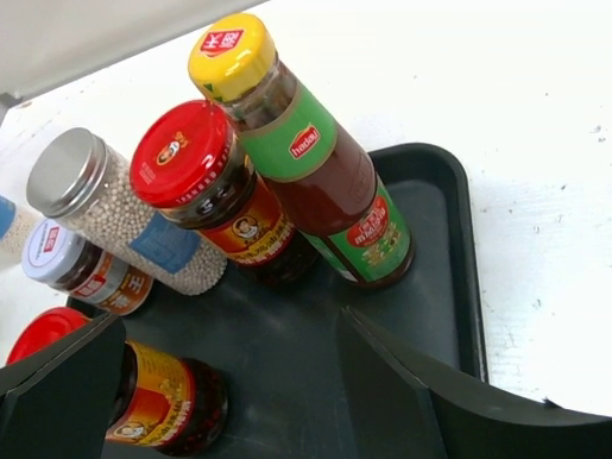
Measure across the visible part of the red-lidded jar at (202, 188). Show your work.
True span ≈ 13.2 cm
Opposite edges: (157, 120), (266, 283)
Span in pixels = √((266 − 157)² + (283 − 120)²) = 196 px
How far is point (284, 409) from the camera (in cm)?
30.3
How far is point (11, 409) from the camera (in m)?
0.079
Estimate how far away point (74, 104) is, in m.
0.643
